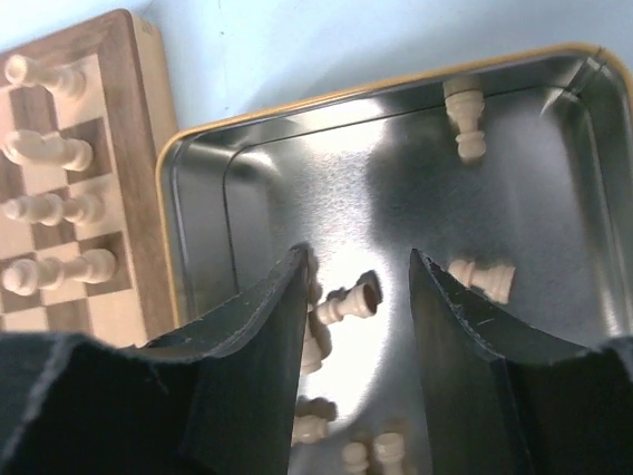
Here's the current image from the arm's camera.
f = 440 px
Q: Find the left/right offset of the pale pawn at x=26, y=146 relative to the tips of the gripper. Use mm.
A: left: 151mm
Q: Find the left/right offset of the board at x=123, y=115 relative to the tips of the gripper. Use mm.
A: left: 122mm
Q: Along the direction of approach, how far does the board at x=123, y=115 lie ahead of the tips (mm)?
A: 97mm
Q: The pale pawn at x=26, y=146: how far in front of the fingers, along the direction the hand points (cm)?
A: 6.5cm
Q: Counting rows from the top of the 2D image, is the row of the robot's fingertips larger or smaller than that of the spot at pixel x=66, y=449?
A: smaller
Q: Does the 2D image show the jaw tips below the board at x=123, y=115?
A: yes
